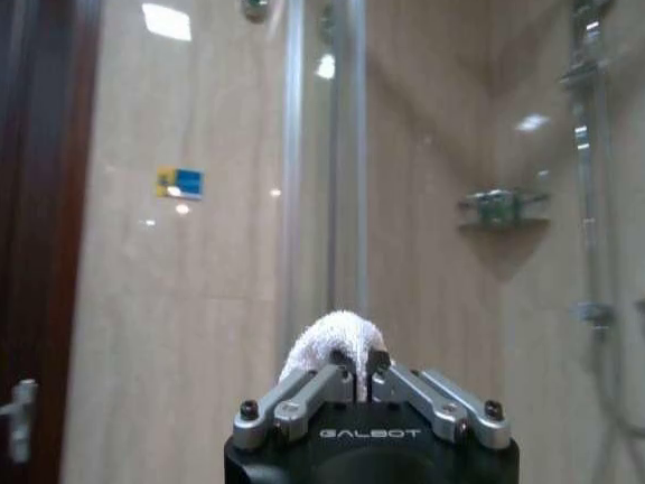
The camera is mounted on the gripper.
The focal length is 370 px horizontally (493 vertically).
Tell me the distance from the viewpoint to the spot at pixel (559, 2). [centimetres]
about 117.1 centimetres
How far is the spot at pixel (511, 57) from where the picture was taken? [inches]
about 53.4 inches
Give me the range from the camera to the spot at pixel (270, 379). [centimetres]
about 103.1 centimetres
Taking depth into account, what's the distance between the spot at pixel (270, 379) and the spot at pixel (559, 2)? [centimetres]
about 131.0 centimetres
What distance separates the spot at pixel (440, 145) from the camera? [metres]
about 1.304 metres
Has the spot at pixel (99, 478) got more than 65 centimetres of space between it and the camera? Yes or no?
yes
